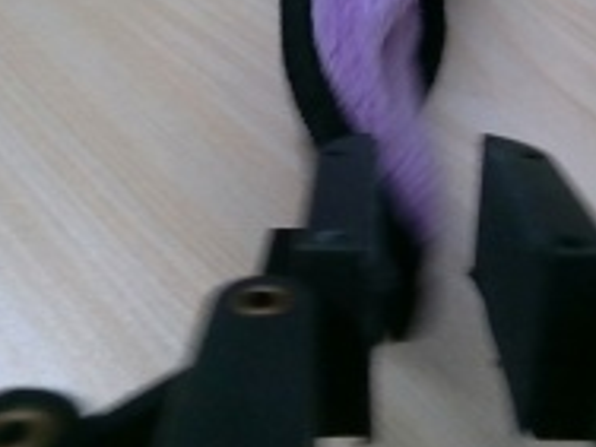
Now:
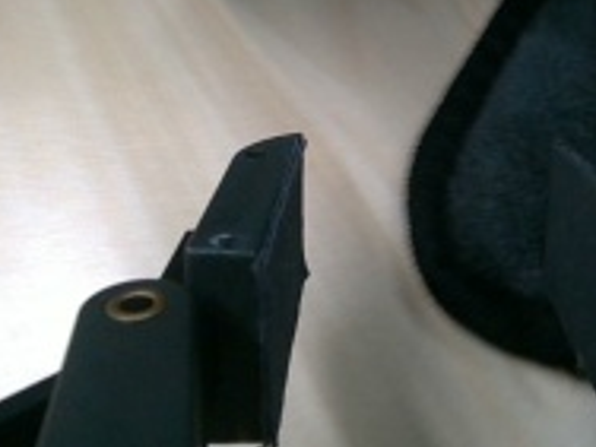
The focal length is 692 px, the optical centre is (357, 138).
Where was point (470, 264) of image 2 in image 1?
out of view
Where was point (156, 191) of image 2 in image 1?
out of view
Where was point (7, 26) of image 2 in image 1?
out of view
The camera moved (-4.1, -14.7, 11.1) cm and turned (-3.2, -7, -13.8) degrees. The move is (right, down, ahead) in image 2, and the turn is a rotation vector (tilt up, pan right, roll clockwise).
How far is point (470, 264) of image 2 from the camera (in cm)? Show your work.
In image 1: out of view, so can't triangulate
Depth ~ 12.5 cm
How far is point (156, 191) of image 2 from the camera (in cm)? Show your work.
In image 1: out of view, so can't triangulate
Depth ~ 13.4 cm
